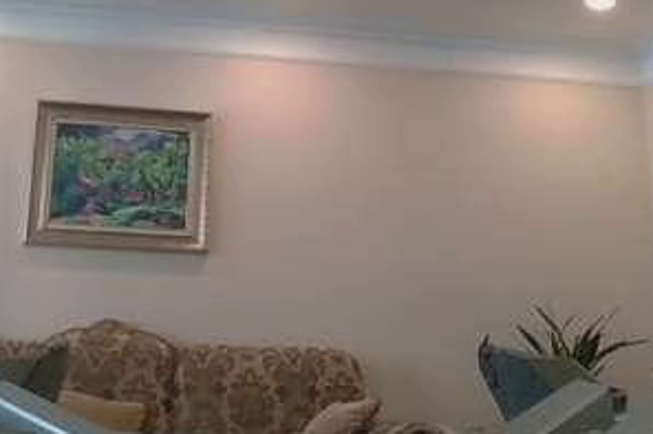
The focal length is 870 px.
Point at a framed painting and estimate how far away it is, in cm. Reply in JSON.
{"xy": [118, 177], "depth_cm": 382.0}
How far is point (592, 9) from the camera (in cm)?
399.2
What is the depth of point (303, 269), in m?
3.829
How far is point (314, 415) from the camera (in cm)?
326.0
